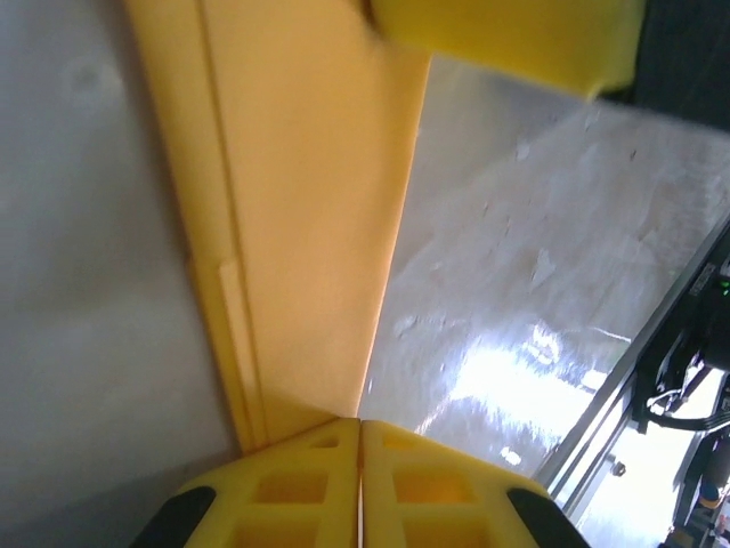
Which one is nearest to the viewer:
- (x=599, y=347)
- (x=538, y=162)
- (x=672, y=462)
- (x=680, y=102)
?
(x=680, y=102)

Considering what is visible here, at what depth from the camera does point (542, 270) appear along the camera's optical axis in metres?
0.14

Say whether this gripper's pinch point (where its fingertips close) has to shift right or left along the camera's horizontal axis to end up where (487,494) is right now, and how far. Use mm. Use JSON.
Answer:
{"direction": "right", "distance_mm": 18}

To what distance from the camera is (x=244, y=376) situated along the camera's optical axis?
72 millimetres

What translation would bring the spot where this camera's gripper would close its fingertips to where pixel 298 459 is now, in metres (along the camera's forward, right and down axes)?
(-0.021, -0.010, -0.005)

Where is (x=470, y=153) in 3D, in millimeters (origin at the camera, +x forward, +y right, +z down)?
(100, 25, -28)

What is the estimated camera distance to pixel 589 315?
18.2 cm

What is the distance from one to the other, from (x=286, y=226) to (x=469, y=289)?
0.06m

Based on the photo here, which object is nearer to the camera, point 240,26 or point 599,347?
point 240,26

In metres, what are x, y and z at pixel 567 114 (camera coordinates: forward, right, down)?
(0.125, 0.059, -0.046)

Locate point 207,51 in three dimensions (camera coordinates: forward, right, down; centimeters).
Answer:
(5.3, -1.8, -2.7)

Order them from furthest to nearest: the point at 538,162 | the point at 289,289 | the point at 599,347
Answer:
the point at 599,347 → the point at 538,162 → the point at 289,289

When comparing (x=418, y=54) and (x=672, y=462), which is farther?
(x=672, y=462)

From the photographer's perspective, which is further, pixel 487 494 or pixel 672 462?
pixel 672 462

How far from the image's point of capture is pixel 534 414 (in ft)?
0.56

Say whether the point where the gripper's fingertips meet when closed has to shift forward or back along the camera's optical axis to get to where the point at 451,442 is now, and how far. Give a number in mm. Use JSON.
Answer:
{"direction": "forward", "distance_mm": 35}

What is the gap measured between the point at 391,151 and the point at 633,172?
0.14 metres

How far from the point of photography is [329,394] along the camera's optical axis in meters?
0.09

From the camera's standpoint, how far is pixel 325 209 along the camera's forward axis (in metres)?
0.07

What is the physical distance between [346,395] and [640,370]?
0.25 m

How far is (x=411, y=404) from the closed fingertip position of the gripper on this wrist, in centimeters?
2.0

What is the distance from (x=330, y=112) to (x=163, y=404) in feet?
0.17

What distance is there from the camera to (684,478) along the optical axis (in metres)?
0.61

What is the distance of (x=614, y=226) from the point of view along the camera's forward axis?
0.17 meters

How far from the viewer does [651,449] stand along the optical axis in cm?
37.1

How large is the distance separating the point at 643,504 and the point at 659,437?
92 mm

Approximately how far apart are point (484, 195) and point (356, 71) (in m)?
0.05
